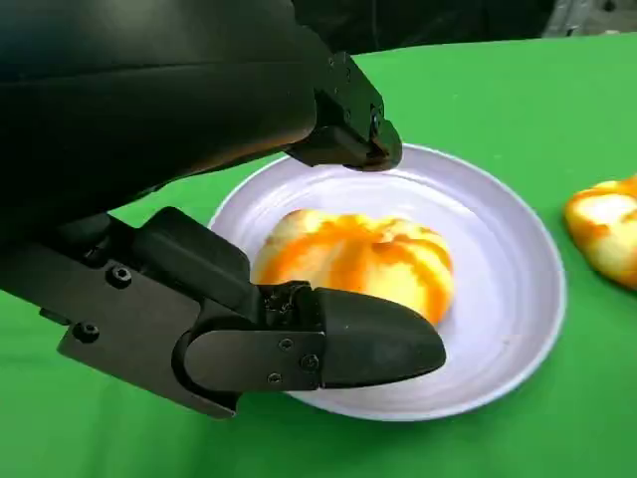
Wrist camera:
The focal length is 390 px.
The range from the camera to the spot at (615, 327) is 0.210 meters.
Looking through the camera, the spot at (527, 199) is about 0.283 meters away.
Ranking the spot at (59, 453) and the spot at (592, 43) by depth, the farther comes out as the spot at (592, 43).
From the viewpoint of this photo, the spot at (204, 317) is 0.089 meters away.
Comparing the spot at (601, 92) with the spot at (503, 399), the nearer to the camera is the spot at (503, 399).
